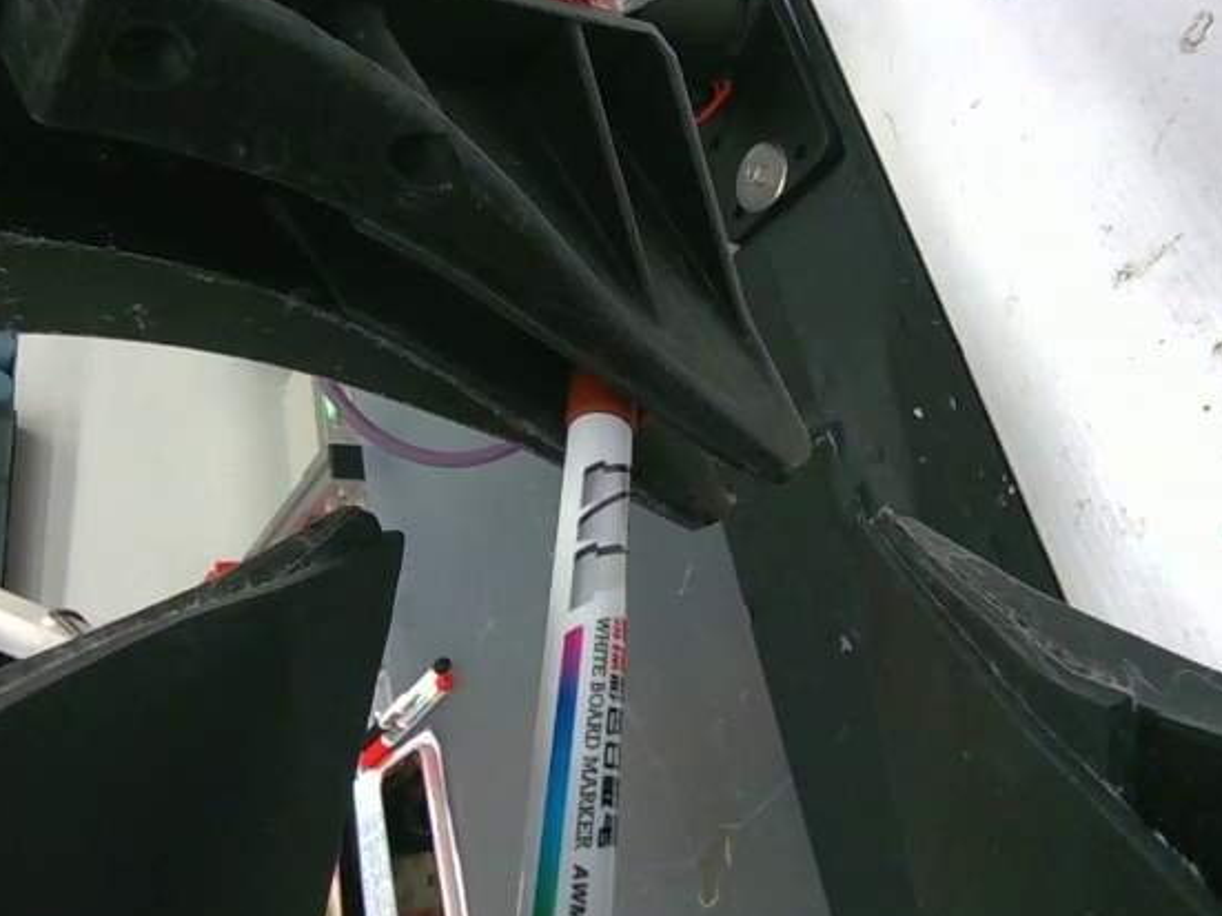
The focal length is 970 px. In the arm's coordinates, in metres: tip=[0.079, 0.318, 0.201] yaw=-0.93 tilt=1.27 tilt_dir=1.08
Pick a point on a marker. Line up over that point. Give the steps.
Marker: pixel (566, 899)
Going straight down, the gripper lands at: (1201, 548)
Error right in the picture ≈ 0.032 m, ignoring height (the point only appears left of the landing spot because of the viewpoint)
Error up in the picture ≈ -0.041 m
Picture right, in the arm's axes = (cos(yaw), sin(yaw)) = (cos(-0.93), sin(-0.93)) = (0.598, -0.802)
Picture up, in the arm's axes = (-sin(yaw), cos(yaw)) = (0.802, 0.598)
Move = error right × picture right + error up × picture up = 0.032 × (0.598, -0.802) + (-0.041) × (0.802, 0.598) = (-0.014, -0.050) m
Target = tip + move = (0.079, 0.318) + (-0.014, -0.050) = (0.065, 0.268) m
Distance to move = √((-0.014)² + (-0.050)²) = 0.052 m
Lined up before moving (within 0.02 m)? 0.052 ≥ 0.02, so no
